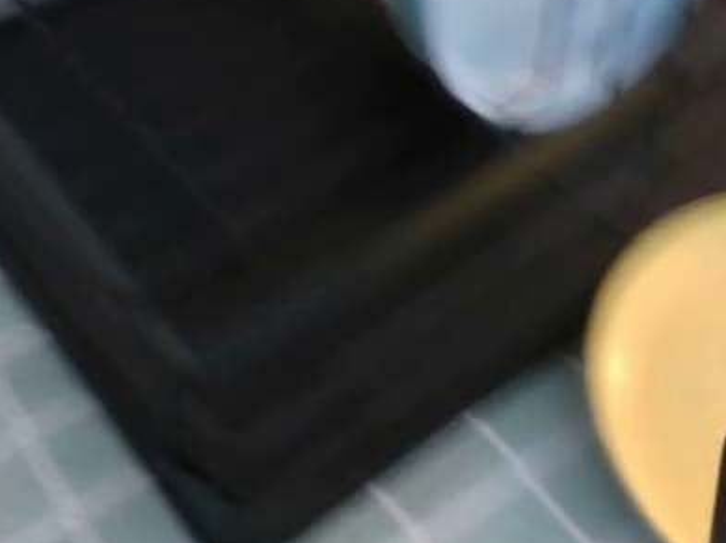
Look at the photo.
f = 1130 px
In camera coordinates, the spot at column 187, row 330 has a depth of 47.7 centimetres.
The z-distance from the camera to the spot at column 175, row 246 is 51.1 centimetres.
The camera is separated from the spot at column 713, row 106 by 52.6 centimetres.
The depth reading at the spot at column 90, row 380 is 46.0 centimetres.
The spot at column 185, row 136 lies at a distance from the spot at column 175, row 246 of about 7.0 centimetres.
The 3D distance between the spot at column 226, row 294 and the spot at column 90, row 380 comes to 6.9 centimetres.
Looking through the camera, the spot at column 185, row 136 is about 55.4 centimetres away.
